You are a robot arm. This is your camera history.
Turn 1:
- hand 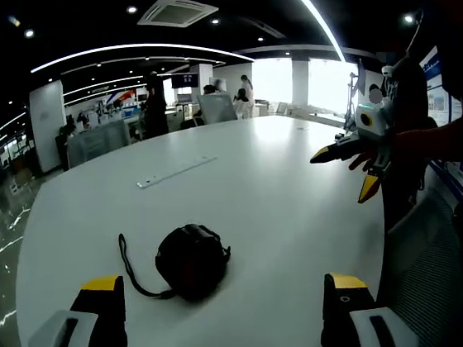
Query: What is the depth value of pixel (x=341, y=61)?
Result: 377.2 cm.
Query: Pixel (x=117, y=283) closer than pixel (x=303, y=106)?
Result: Yes.
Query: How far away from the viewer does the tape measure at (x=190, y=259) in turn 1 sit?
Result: 16.4 cm.
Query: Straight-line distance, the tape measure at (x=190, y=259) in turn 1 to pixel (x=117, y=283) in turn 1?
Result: 9.8 cm.
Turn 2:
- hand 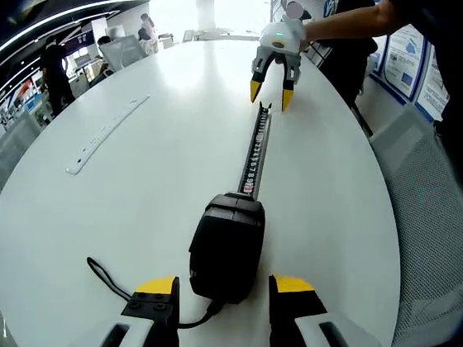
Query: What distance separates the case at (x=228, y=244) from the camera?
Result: 9.6 cm.
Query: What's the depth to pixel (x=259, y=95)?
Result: 40.6 cm.
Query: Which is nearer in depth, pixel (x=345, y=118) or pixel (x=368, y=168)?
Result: Pixel (x=368, y=168).
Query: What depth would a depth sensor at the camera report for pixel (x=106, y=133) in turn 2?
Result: 32.2 cm.
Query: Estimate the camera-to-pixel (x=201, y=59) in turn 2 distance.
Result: 71.4 cm.
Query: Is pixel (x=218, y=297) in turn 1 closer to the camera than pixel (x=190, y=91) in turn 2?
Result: Yes.
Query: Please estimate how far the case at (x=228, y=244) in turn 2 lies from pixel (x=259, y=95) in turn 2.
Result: 39.7 cm.
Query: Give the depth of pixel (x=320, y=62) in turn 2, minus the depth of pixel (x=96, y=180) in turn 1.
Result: 29.5 cm.
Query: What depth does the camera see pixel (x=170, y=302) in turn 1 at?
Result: 17.2 cm.
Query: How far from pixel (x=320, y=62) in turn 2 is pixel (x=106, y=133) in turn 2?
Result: 111.2 cm.
